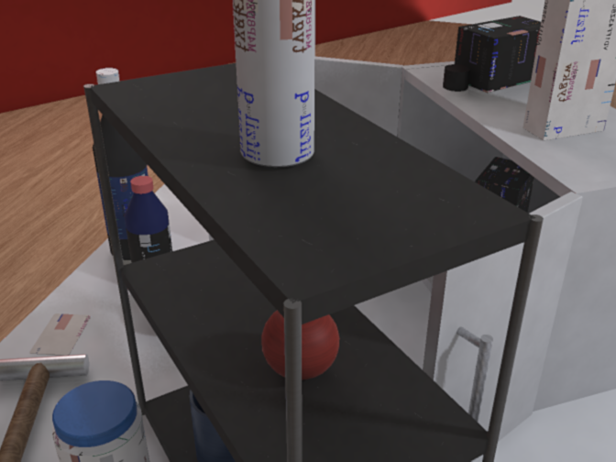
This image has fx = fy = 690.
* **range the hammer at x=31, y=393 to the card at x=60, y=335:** 14.0 cm
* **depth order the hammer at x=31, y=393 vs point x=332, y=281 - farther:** The hammer at x=31, y=393
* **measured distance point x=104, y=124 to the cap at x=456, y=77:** 51.5 cm
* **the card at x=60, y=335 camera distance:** 96.9 cm
